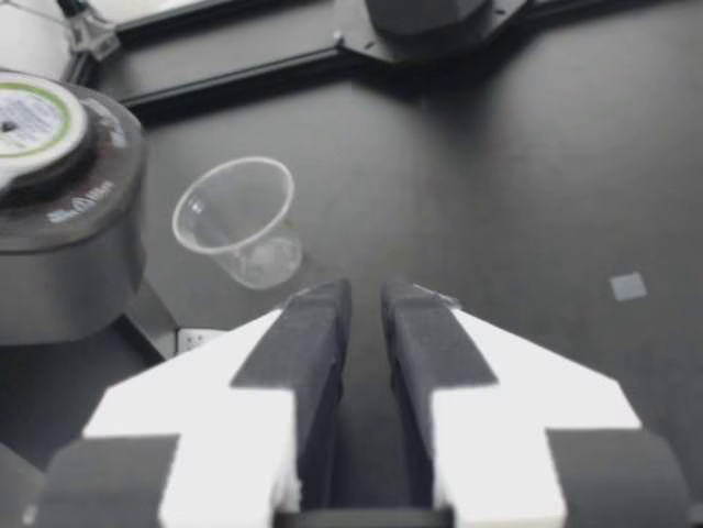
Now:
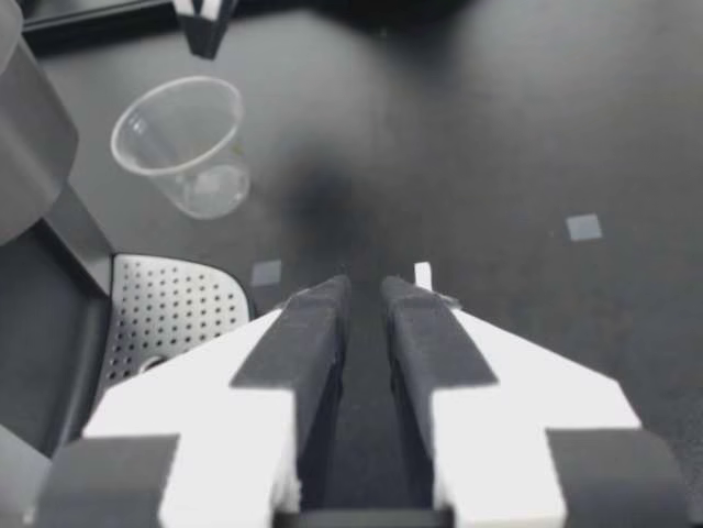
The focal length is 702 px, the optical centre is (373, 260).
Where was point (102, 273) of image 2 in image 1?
[166, 346]
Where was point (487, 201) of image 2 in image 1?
[530, 263]
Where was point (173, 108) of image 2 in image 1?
[228, 188]
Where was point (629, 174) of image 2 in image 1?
[670, 230]
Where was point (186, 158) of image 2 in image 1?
[241, 233]
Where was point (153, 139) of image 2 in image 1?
[210, 217]
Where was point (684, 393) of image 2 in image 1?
out of view
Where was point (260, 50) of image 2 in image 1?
[306, 124]
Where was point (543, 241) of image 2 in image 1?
[588, 300]
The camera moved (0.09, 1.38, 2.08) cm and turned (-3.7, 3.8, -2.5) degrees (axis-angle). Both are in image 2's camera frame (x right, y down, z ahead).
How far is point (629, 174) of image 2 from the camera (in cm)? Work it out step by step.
In image 1: (670, 230)
Lens distortion: small
Without the rotation = (670, 230) rotated by (3.7, -3.8, 2.5) degrees = (620, 197)
Shift in y = 197 - 174 = 23 px
Pixels from centre = 197 - 260 = -63 px
Depth = (focal length * move down - pixels from centre * move ahead) / shift = (702 * 1.38 - (-63) * 2.08) / 23 = (968.76 - (-131.04)) / 23 = 1099.8 / 23 = 47.8 cm
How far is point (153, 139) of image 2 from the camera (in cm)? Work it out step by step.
In image 1: (210, 217)
Lens distortion: small
Without the rotation = (210, 217) rotated by (3.7, -3.8, 2.5) degrees = (162, 162)
Shift in y = 162 - 139 = 23 px
Pixels from centre = 162 - 260 = -98 px
Depth = (focal length * move down - pixels from centre * move ahead) / shift = (702 * 1.38 - (-98) * 2.08) / 23 = (968.76 - (-203.84)) / 23 = 1172.6 / 23 = 51.0 cm
